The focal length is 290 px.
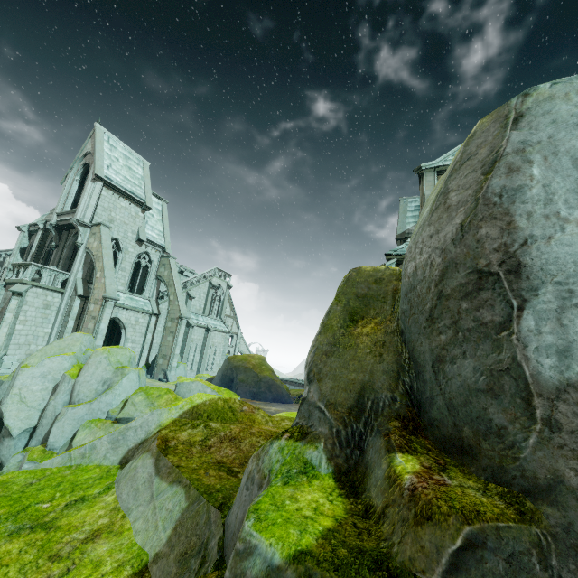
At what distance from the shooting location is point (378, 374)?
223 centimetres

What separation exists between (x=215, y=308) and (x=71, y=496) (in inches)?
1396

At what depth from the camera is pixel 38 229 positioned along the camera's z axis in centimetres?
2733

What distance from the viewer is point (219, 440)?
4016 mm

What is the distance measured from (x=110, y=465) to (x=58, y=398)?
48.3ft

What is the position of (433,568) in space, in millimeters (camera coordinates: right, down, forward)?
(557, 1081, 1118)

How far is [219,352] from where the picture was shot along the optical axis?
37312 mm

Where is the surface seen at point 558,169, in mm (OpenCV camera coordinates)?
(1576, -700, 1689)

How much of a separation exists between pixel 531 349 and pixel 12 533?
4655 millimetres

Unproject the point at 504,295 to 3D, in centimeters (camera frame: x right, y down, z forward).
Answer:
(120, 4, 161)

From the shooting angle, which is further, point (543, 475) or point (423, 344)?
point (423, 344)

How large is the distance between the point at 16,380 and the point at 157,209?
67.0 ft

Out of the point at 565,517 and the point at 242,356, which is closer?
the point at 565,517

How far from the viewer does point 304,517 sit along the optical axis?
149 centimetres

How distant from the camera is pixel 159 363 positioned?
25.5 m

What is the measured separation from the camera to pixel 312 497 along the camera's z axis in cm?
170

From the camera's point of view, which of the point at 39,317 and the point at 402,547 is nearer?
the point at 402,547

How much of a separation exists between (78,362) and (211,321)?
63.3 feet

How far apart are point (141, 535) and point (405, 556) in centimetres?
283

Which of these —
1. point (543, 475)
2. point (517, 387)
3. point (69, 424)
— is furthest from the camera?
point (69, 424)

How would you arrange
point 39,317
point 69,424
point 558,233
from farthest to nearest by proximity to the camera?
point 39,317 > point 69,424 > point 558,233

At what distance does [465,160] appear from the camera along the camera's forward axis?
2.18m

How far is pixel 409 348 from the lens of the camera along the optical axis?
2.29m
